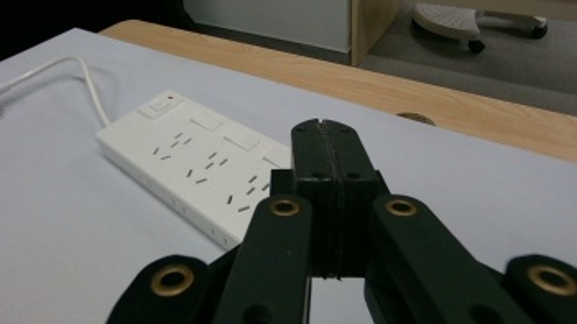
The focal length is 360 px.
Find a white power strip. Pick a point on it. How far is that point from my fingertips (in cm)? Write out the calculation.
Where the fingertips would meet: at (316, 147), depth ≈ 11.2 cm
White power strip: at (201, 160), depth ≈ 28.0 cm
Ahead = object depth - fingertip depth = 28.0 - 11.2 = 16.8 cm
Right of the fingertips ≈ -7.7 cm
Down from the fingertips ≈ 2.0 cm
Straight-line distance = √(ahead² + right² + down²) = √(16.8² + (-7.7)² + 2.0²) = 18.6 cm
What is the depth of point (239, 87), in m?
0.403
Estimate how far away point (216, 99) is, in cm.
39.0
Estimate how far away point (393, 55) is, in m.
1.654
